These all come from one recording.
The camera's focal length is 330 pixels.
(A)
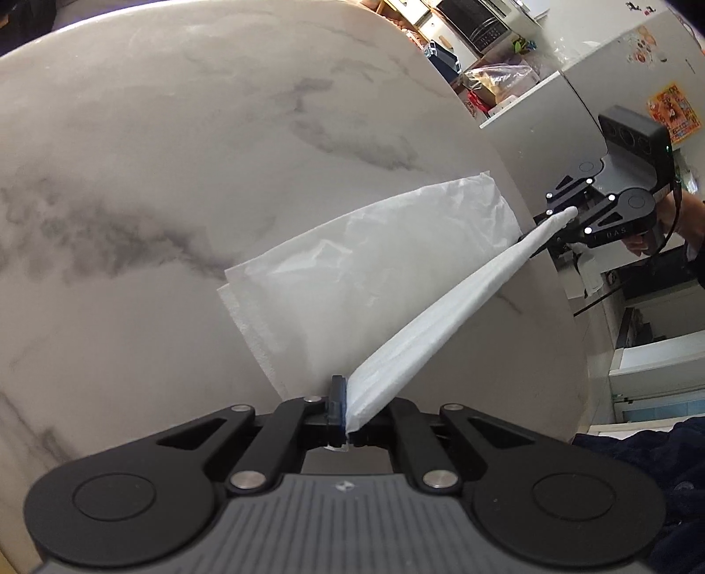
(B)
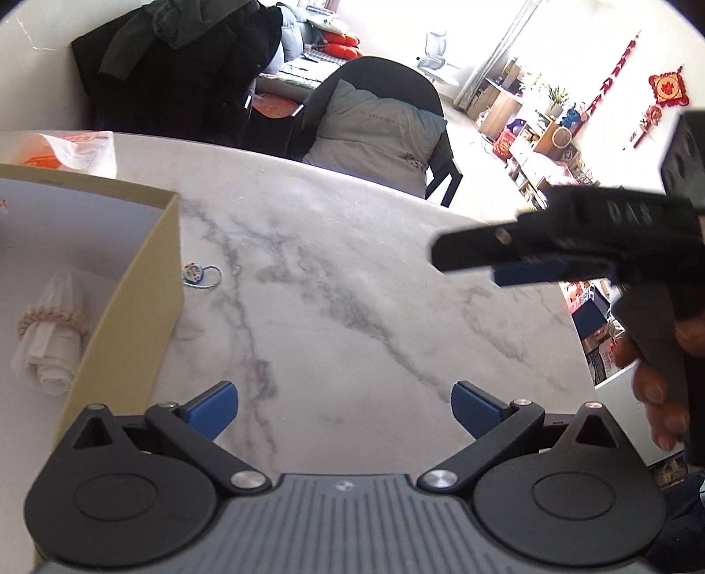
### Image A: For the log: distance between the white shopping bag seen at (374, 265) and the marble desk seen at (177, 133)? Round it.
That's roughly 14cm.

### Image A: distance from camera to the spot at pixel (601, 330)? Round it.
Around 231cm.

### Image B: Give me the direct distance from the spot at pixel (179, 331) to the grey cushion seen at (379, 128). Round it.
They're about 94cm apart.

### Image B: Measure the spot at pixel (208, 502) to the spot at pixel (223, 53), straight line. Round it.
Around 104cm.

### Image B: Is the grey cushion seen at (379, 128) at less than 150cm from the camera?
yes

